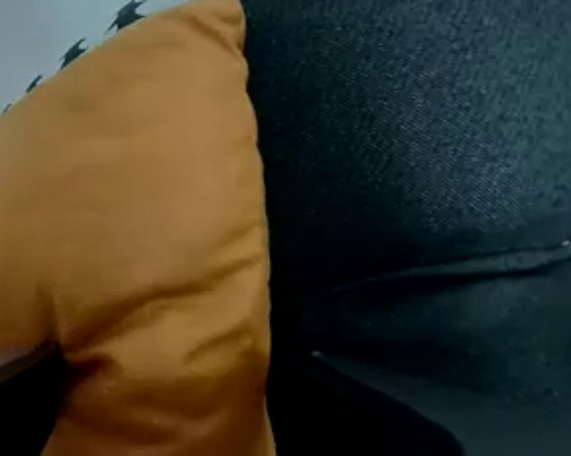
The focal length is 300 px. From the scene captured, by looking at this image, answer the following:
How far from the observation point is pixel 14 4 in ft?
0.537

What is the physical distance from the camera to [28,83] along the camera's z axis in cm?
22.4

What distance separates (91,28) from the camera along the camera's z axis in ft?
0.662

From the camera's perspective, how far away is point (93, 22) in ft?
0.652
